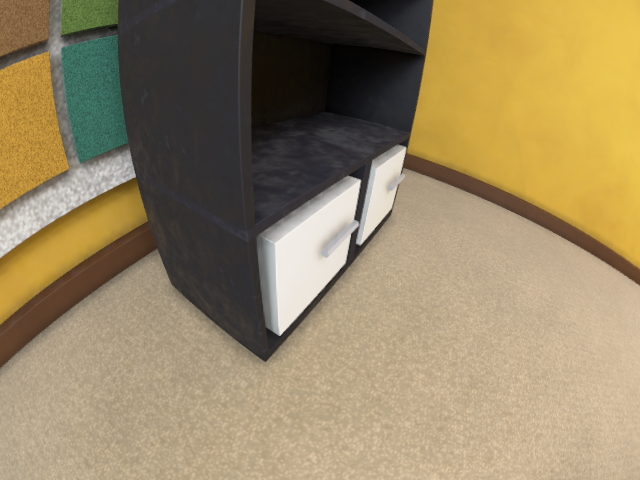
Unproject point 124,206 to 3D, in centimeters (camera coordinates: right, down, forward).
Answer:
(-62.5, -10.7, 68.0)

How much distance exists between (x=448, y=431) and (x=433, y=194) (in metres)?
1.169

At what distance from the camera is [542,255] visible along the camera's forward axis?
978 millimetres

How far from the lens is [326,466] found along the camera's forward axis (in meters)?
0.374

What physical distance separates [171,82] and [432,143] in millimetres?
1547

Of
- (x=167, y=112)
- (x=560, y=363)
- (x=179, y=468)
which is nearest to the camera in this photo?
(x=167, y=112)

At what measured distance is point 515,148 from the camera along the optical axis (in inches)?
46.34

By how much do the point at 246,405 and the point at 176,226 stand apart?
39.0cm

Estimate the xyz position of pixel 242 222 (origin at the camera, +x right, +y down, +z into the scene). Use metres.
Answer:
(-0.096, -0.022, 0.319)

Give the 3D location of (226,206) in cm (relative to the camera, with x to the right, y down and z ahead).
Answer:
(-12.0, -4.3, 32.3)

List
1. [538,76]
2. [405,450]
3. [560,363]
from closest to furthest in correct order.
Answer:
[405,450], [560,363], [538,76]

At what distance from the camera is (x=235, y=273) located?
0.399 meters

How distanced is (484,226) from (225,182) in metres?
1.233

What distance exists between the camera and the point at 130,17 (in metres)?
0.246

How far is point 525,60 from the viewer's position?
2.903 feet

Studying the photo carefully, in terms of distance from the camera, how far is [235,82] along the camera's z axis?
8.54 inches

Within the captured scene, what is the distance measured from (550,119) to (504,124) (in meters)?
0.298

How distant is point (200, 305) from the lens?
24.00 inches

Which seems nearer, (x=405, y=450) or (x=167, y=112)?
(x=167, y=112)

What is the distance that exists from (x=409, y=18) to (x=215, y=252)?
3.049 ft

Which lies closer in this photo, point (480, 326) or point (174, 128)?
point (174, 128)

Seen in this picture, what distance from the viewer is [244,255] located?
13.99 inches

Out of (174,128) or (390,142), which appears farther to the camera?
(390,142)
